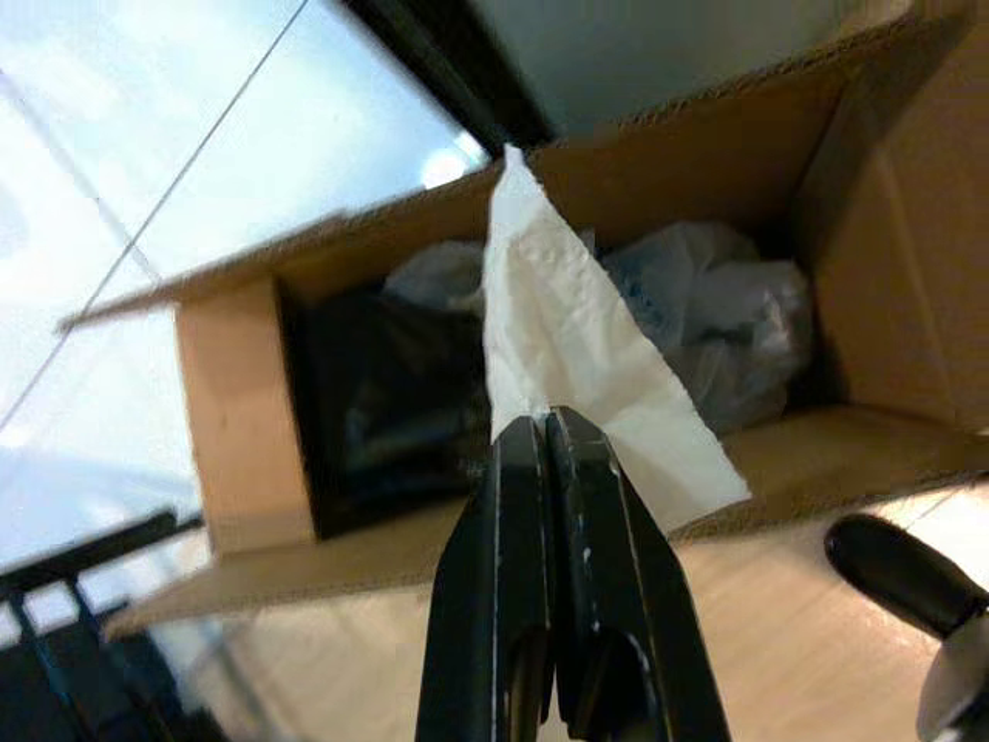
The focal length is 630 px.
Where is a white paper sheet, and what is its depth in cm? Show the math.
Position in the image: (564, 343)
Opposite edges: (493, 413), (632, 319)
Size in the image = sqrt((632 - 493)^2 + (413 - 319)^2) = 168 px
True size: about 3.4 cm
Depth = focal length * true size / size in the image = 630 * 3.4 / 168 = 12.8 cm
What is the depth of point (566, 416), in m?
0.097
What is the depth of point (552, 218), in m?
0.129
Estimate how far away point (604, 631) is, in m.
0.061
